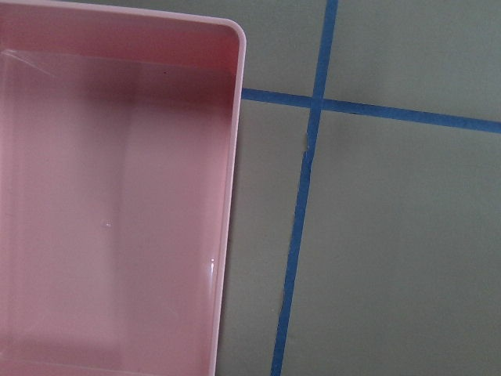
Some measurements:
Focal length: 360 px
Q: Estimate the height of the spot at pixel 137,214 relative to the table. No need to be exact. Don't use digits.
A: zero centimetres
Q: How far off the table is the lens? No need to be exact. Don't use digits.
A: thirty-four centimetres
